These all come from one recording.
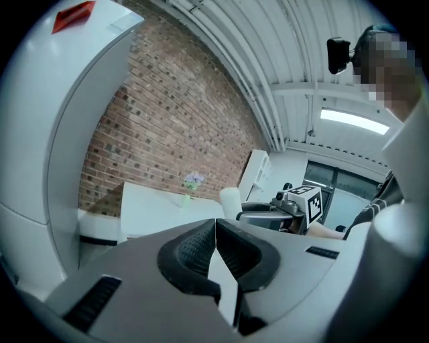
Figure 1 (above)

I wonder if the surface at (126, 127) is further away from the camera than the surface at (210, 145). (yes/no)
no
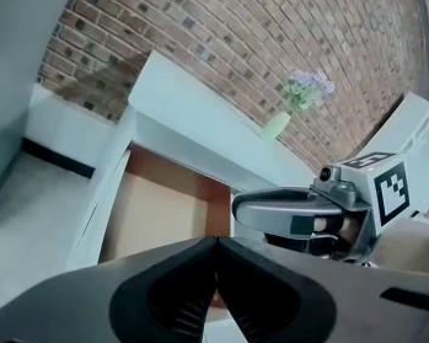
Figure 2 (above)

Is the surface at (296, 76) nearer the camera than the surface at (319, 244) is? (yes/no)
no
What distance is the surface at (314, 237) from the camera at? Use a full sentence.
As far as I can tell, the surface at (314, 237) is 17.5 cm from the camera.
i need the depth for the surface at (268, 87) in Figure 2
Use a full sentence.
The image puts the surface at (268, 87) in Figure 2 at a depth of 93.7 cm.
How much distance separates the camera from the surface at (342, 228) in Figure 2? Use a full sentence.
The distance between the lens and the surface at (342, 228) in Figure 2 is 17.0 cm.
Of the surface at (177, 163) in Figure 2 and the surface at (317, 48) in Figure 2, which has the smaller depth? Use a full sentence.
From the camera's viewpoint, the closer of the surface at (177, 163) in Figure 2 and the surface at (317, 48) in Figure 2 is the surface at (177, 163) in Figure 2.
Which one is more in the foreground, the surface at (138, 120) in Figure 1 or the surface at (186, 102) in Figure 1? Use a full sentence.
Of the two, the surface at (138, 120) in Figure 1 and the surface at (186, 102) in Figure 1, the one nearest the camera is the surface at (138, 120) in Figure 1.
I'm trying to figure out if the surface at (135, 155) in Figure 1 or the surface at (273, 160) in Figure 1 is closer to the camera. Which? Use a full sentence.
Of the surface at (273, 160) in Figure 1 and the surface at (135, 155) in Figure 1, the one nearer the lens is the surface at (135, 155) in Figure 1.
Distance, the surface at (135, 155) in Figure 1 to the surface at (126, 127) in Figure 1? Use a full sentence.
The surface at (135, 155) in Figure 1 and the surface at (126, 127) in Figure 1 sit about 26.6 cm from each other.
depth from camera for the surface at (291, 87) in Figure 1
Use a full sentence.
The range from the camera to the surface at (291, 87) in Figure 1 is 115.3 cm.
